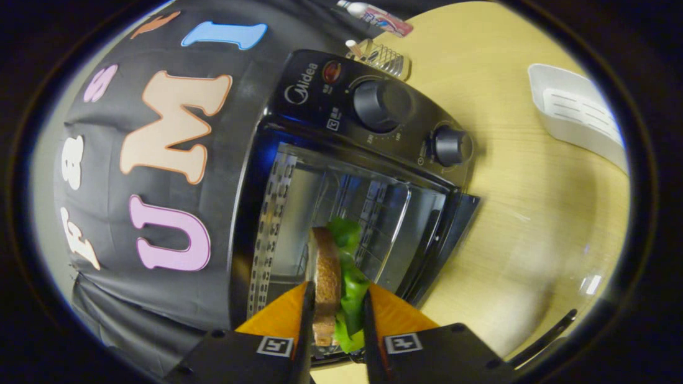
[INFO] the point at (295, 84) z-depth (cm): 9.0
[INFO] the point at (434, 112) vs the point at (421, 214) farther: point at (421, 214)
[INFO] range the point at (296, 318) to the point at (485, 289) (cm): 16.9
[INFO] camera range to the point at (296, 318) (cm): 8.2
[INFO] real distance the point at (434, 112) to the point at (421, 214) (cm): 11.6
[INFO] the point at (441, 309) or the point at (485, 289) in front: point at (485, 289)
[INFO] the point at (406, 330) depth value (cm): 6.7
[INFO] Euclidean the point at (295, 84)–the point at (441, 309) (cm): 25.6
